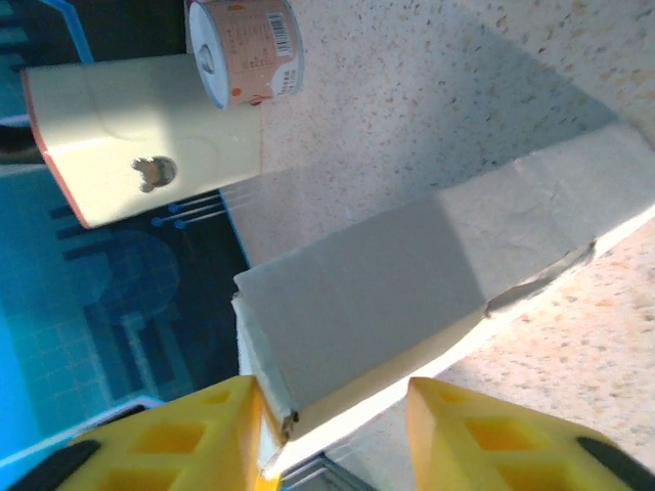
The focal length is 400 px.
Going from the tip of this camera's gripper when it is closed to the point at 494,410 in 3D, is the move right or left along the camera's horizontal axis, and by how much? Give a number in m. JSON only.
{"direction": "right", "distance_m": 0.029}

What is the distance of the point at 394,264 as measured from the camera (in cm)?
8.6

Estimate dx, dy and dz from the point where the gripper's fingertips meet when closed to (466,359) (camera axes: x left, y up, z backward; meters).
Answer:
(-0.081, -0.031, -0.146)

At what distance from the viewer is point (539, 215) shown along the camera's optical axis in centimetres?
10.2

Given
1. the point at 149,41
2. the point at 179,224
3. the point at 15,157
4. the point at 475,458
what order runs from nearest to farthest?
the point at 475,458 → the point at 15,157 → the point at 149,41 → the point at 179,224

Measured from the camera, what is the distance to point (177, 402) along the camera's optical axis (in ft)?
0.256

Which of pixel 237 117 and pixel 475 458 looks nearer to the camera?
pixel 475 458

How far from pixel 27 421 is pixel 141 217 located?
38.7cm

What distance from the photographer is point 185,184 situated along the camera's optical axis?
44.0cm

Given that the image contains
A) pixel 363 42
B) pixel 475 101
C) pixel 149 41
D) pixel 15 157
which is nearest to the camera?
pixel 475 101

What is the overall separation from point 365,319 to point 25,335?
79.7 cm

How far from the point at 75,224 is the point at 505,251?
2.714 ft

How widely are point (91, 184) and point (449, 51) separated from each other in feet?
1.143

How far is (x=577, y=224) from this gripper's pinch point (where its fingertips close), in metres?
0.076

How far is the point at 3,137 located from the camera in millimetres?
381

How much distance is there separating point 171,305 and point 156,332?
5.6 centimetres

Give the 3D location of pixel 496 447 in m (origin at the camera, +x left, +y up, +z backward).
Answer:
(-0.031, -0.036, -0.073)

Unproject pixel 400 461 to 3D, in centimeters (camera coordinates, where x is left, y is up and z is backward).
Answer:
(-7.0, -20.7, -38.8)

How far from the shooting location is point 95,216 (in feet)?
1.349

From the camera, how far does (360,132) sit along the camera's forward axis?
10.33 inches

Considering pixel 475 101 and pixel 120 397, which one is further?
pixel 120 397

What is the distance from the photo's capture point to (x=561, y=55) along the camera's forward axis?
0.440ft

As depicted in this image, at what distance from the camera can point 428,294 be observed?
8.4cm

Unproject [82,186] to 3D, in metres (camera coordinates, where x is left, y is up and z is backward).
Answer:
(0.234, 0.060, -0.377)

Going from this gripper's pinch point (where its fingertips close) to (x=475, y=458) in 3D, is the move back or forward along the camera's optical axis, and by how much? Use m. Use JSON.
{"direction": "back", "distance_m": 0.034}

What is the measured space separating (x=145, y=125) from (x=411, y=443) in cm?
37.4

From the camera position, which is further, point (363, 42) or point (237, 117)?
point (237, 117)
